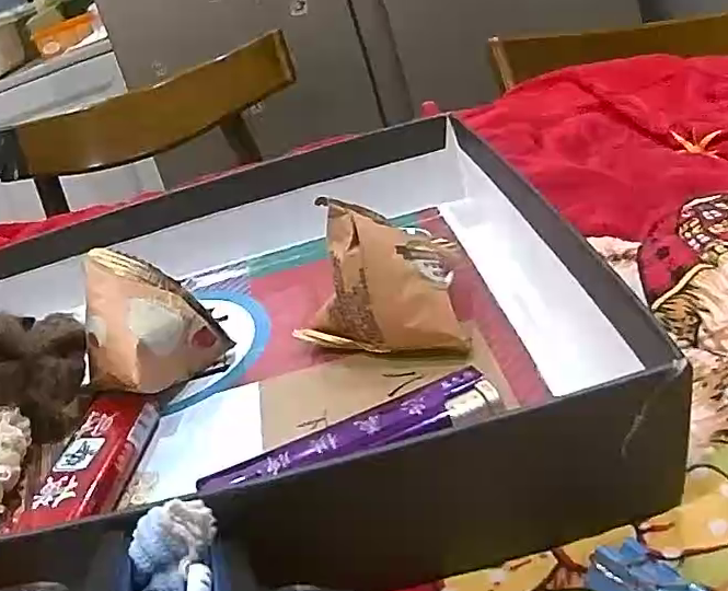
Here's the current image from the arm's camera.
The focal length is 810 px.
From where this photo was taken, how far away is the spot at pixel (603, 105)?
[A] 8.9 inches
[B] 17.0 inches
B
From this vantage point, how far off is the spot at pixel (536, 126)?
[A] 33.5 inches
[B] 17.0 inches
B
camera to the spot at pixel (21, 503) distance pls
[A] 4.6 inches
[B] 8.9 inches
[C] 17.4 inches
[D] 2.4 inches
B
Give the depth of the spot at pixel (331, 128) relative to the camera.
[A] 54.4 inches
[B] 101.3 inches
A
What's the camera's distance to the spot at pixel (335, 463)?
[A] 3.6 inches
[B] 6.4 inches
B
